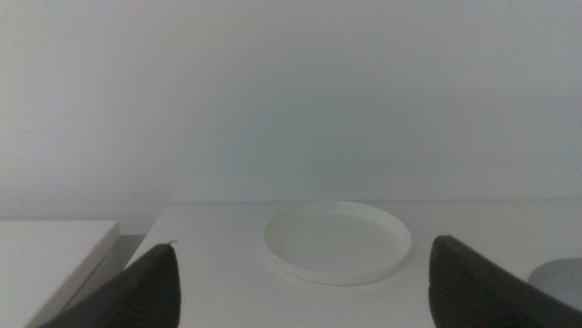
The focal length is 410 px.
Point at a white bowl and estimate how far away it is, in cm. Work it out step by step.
Location: (337, 241)
Edge pixels: (265, 243), (411, 243)
Size in pixels = 411 − 265 = 146 px
Actual size ≈ 18.0 cm
Depth = focal length × actual size ÷ size in pixels = 410 × 18.0 ÷ 146 = 50.5 cm
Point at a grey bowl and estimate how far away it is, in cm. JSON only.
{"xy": [564, 276], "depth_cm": 45.8}
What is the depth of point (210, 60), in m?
0.588
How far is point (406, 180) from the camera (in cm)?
64.6
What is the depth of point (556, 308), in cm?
7.9
